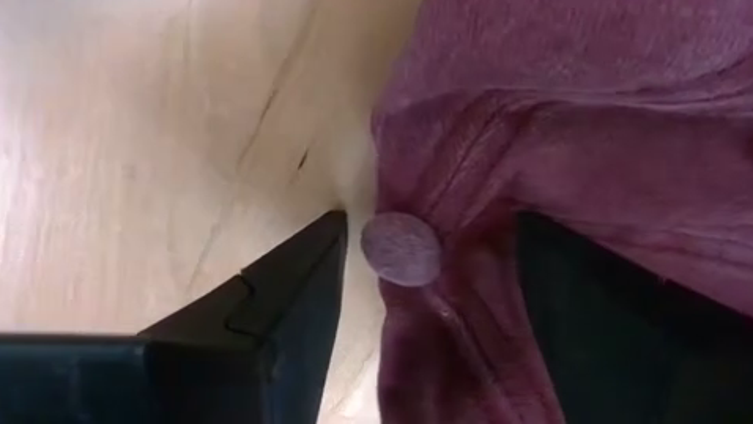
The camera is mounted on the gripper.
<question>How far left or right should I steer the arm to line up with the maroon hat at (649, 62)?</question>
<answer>right 3.6 cm</answer>
